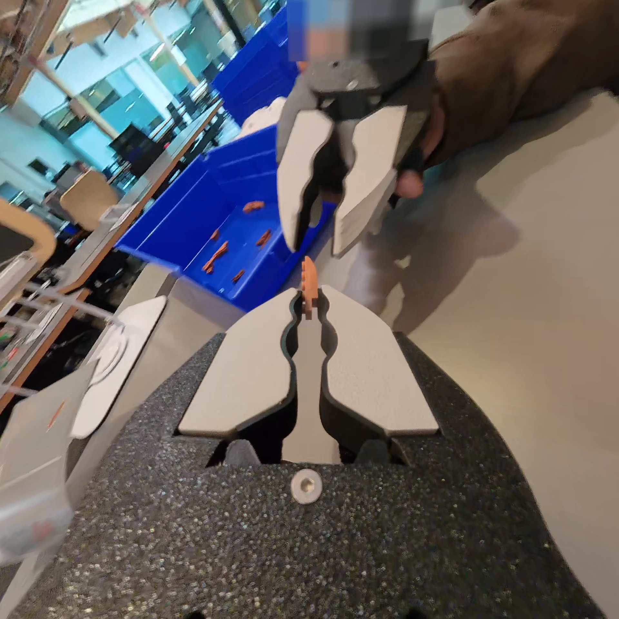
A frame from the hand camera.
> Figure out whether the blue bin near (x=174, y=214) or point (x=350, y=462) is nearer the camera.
Of the blue bin near (x=174, y=214) and point (x=350, y=462), the one nearer the lens is point (x=350, y=462).
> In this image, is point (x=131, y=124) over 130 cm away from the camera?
Yes
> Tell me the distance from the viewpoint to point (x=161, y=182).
Point (x=161, y=182) is at a depth of 193 cm.
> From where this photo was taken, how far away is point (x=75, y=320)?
Measured from the camera, point (x=75, y=320) is 139 cm away.
